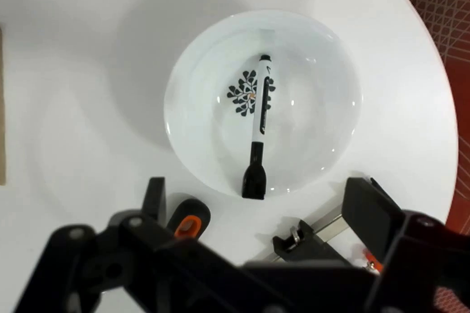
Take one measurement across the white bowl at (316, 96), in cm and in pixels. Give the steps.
Real span: about 15.3 cm
Edges: (174, 149), (348, 57)
Apparent span = sqrt((348 - 174)^2 + (149 - 57)^2) = 197 px
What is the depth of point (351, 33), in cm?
28.5
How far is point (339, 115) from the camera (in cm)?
29.3
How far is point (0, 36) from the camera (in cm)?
28.6
